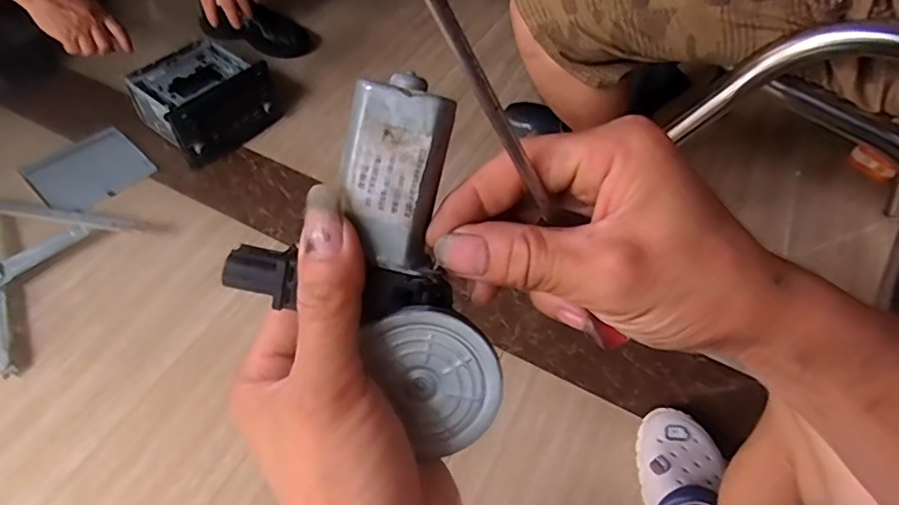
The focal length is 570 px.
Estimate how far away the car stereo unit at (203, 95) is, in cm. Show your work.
Endpoints: (143, 122), (265, 61)
Real span ≈ 26.3 cm
Apparent span = √((265 - 143)² + (122 - 61)²) = 136 px
Distance = focal length · real span / apparent span = 570 · 26.3 / 136 = 110.2 cm
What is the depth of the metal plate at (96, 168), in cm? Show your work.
Endpoints: (38, 196), (137, 146)
Real span ≈ 20.4 cm
Apparent span = √((137 - 38)² + (196 - 146)²) = 111 px
Distance = focal length · real span / apparent span = 570 · 20.4 / 111 = 104.8 cm
